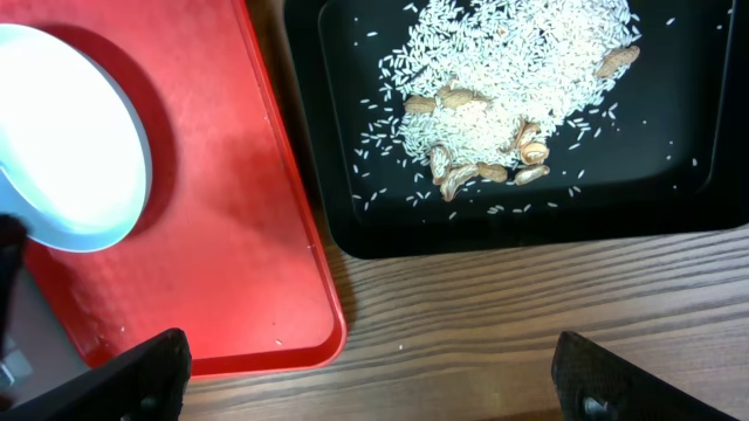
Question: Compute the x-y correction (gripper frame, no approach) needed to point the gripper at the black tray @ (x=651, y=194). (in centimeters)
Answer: 19.3 centimeters right / 2.8 centimeters down

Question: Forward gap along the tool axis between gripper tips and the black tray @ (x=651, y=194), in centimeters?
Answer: ~17.1 centimeters

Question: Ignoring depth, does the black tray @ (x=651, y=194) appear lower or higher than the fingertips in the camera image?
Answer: higher

